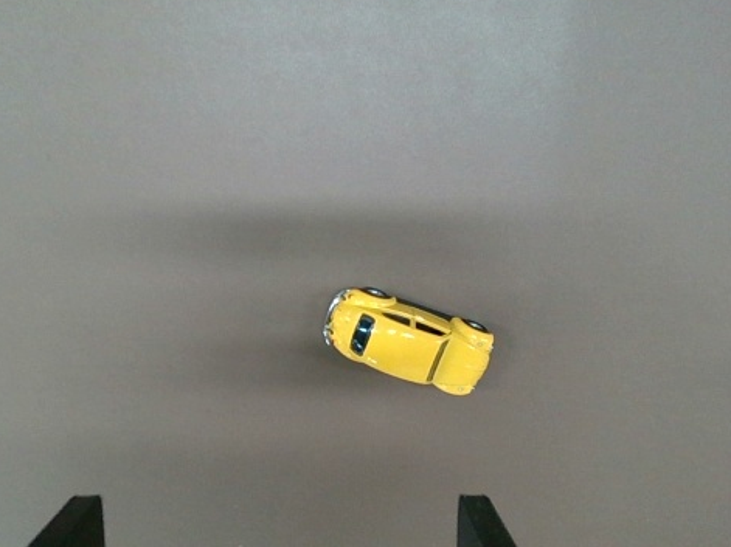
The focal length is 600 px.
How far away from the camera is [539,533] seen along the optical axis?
1.464 feet

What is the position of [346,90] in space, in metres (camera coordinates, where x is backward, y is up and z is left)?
(-0.369, 0.112, 0.012)

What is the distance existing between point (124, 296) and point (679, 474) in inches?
15.95

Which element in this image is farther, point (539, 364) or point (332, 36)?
point (539, 364)

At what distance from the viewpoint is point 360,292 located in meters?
0.385

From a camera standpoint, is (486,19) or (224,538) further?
(224,538)

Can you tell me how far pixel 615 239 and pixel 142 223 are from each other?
0.305 metres

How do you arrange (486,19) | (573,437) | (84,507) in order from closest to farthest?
(84,507) → (486,19) → (573,437)

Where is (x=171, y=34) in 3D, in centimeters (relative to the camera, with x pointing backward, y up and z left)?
(-35.8, 14.5, 11.8)

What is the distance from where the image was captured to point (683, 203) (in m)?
0.389

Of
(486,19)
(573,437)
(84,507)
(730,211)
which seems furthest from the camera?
(573,437)

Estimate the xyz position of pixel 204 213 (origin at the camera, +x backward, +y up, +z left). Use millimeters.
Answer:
(-385, 39, 105)

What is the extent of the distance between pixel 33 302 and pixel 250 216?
6.51 inches

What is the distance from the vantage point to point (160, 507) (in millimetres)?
437

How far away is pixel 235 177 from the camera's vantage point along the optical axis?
38.0cm

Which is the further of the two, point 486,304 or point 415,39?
point 486,304

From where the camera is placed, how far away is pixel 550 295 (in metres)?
0.402

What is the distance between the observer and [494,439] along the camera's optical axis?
1.403 feet

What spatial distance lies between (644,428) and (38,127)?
0.452m

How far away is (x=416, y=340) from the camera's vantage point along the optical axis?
1.213 feet

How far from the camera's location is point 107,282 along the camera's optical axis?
395 millimetres

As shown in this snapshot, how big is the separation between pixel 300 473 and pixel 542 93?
0.992 feet

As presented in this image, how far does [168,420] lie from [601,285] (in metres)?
0.310
